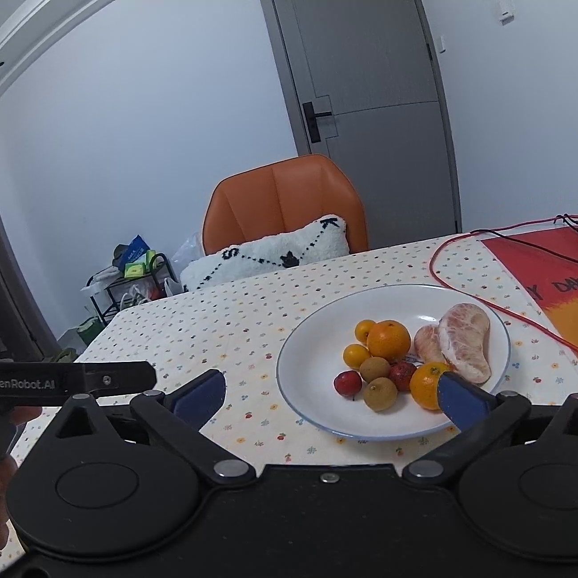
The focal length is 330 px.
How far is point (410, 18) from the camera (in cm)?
134.5
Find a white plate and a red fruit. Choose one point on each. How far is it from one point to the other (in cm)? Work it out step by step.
White plate: pixel (309, 366), depth ≈ 31.2 cm
Red fruit: pixel (348, 384), depth ≈ 27.5 cm
Gap across the image ≈ 3.6 cm
Depth gap = 31.2 − 27.5 = 3.7 cm
Total distance = √(gap across the image² + depth gap²) = √(3.6² + 3.7²) = 5.2 cm
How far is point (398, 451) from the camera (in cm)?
22.6
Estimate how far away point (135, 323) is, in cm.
53.6
